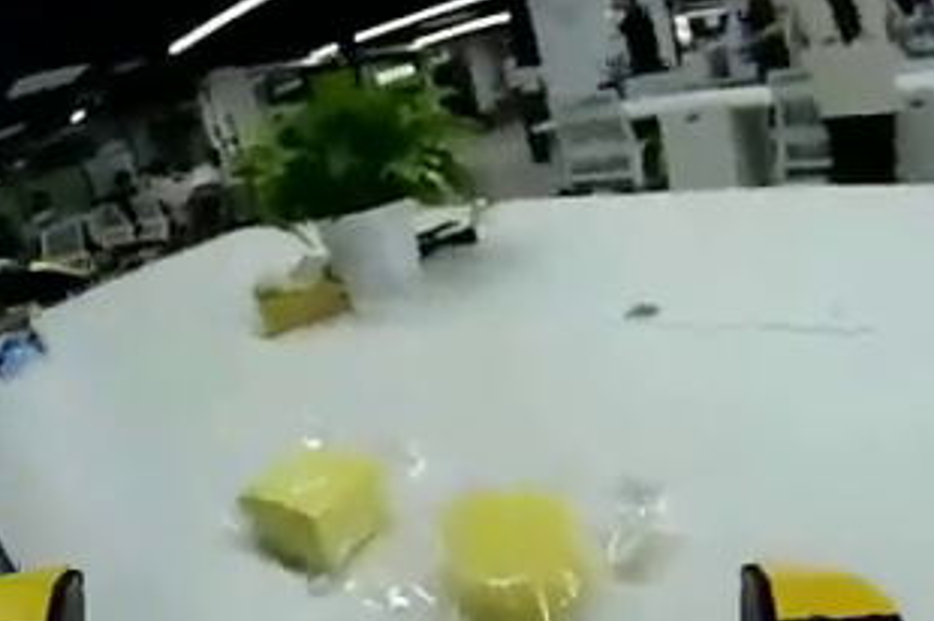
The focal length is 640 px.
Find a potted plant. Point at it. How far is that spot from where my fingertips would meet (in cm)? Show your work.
Where the fingertips would meet: pixel (461, 557), depth ≈ 12.8 cm
Potted plant: pixel (347, 170), depth ≈ 88.0 cm
Ahead = object depth - fingertip depth = 88.0 - 12.8 = 75.2 cm
Right of the fingertips ≈ -9.5 cm
Down from the fingertips ≈ -23.3 cm
Distance = √(ahead² + right² + down²) = √(75.2² + (-9.5)² + (-23.3)²) = 79.3 cm
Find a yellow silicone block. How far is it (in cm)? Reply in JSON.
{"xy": [320, 504], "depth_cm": 38.4}
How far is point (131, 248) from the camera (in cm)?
517.8
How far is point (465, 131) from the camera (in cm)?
94.1
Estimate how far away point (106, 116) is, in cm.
512.8
